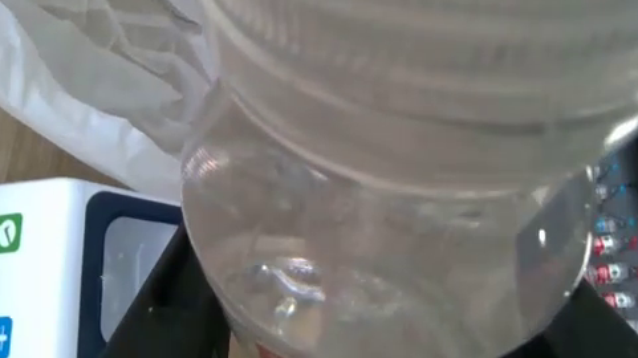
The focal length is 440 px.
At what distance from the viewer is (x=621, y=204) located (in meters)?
2.223

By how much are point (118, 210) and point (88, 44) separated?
0.147 meters

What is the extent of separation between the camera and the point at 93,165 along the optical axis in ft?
0.703

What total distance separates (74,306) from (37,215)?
45 millimetres

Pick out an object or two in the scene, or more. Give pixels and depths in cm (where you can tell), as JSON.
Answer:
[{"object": "bottle", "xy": [415, 223]}, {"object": "bag", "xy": [57, 37], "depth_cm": 26.8}, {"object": "scanner", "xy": [29, 304], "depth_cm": 17.7}]

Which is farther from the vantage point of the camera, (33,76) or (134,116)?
(134,116)

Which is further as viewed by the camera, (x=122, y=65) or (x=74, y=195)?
(x=122, y=65)

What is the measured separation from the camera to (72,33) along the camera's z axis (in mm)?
279

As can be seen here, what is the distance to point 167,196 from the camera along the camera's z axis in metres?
0.253

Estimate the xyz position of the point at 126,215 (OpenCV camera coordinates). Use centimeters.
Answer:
(-9.6, 1.8, 21.2)

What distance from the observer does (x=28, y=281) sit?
0.589 feet

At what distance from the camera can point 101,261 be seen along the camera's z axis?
193 mm

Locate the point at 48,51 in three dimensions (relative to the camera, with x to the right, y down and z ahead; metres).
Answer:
(-0.165, -0.078, 0.259)

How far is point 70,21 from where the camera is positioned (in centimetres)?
28.1

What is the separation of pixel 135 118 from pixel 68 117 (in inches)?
5.12

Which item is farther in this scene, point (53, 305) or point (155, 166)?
point (155, 166)

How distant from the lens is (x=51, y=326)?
0.172 meters

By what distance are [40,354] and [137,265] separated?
56mm
